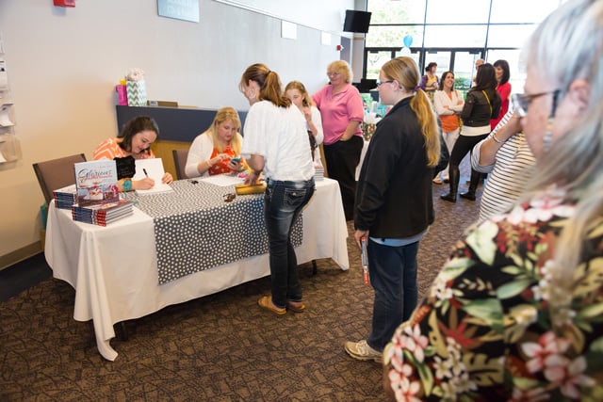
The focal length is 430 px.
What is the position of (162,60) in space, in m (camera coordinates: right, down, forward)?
(-1.47, -1.48, 4.53)

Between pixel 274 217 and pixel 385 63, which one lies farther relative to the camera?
pixel 274 217

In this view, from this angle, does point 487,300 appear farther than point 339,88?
No

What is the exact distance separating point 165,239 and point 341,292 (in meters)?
1.25

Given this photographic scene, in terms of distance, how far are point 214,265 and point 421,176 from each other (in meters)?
1.27

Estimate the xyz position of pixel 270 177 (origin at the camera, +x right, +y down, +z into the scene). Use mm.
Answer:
(-158, -122, 2219)

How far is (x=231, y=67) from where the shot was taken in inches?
226

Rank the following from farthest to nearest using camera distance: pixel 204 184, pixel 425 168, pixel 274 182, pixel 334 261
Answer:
pixel 334 261, pixel 204 184, pixel 274 182, pixel 425 168

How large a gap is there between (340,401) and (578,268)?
1.57 m

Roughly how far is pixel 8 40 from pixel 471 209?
178 inches

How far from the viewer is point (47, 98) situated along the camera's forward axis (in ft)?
11.2

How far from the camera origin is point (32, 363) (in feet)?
6.77

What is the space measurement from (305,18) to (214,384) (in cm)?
740

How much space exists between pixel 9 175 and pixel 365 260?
2.79m

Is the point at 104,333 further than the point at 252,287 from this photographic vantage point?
No

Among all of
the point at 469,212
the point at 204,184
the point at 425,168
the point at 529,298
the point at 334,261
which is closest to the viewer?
the point at 529,298

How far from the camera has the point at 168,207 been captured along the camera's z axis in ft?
7.57

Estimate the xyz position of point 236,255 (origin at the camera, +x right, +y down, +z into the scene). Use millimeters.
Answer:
(-383, 320, 2510)

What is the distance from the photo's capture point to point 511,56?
1011 centimetres

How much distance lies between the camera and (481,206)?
1796 millimetres

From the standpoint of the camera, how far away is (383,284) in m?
1.97

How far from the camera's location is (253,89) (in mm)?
2223

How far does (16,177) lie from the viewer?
10.7 ft
